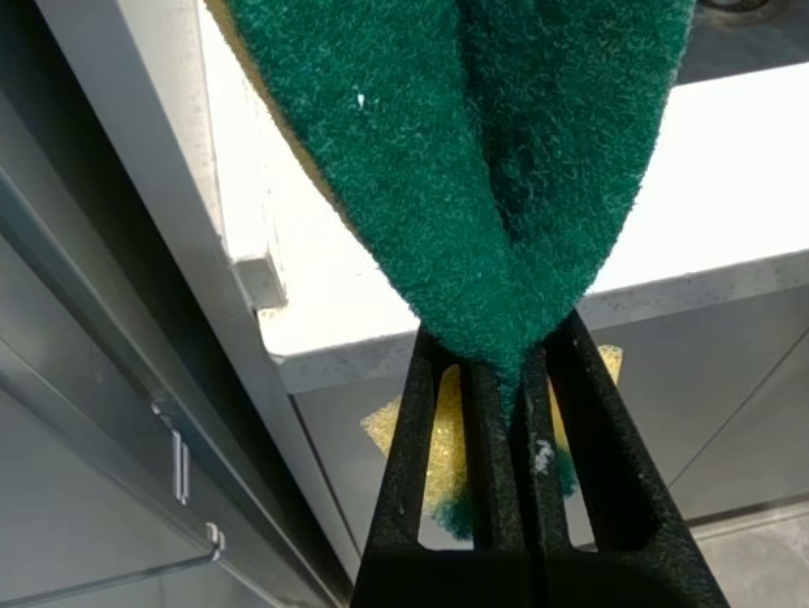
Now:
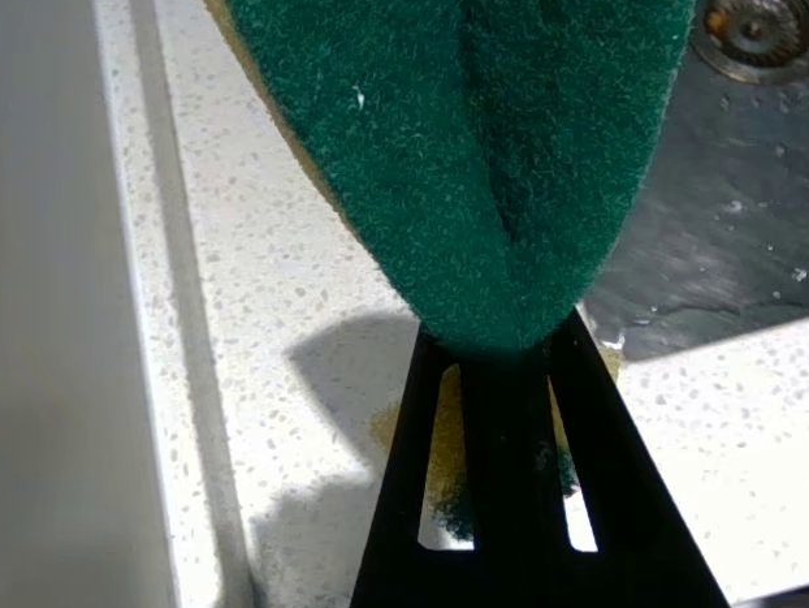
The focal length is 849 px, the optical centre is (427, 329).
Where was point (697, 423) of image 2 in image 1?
[674, 126]
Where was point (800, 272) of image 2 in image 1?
hidden
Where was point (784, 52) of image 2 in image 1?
[750, 3]
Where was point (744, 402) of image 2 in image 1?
[714, 112]
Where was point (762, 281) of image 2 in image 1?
hidden
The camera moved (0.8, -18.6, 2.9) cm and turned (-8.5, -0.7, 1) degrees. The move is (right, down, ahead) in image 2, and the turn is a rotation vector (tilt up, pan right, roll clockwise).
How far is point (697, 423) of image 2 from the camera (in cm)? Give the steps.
Same point in image 1: (674, 126)
Lens distortion: small
Corrected for the turn = (674, 126) rotated by (8.5, 0.7, -1) degrees = (693, -19)
Disparity in y = -19 − 423 = -442 px
Pixels from centre = -19 − 329 = -348 px
Depth = (focal length × move down − pixels from centre × move ahead) ÷ disparity = (849 × (-18.6) − (-348) × 2.9) ÷ (-442) = (-15791.4 − (-1009.2)) ÷ (-442) = -14782.2 ÷ (-442) = 33.4 cm
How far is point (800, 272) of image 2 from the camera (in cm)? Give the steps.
Same point in image 1: hidden, so can't triangulate
Depth by eye ≈ 59.6 cm
